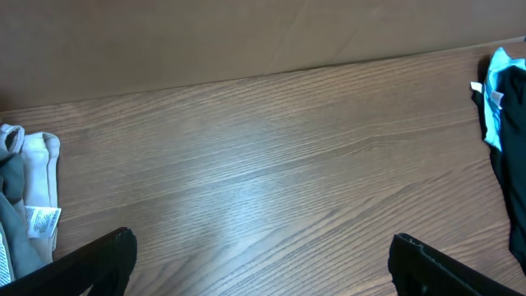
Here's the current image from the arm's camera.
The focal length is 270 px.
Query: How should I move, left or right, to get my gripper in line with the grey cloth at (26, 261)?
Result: left
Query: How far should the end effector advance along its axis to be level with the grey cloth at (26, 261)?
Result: 11.1 centimetres
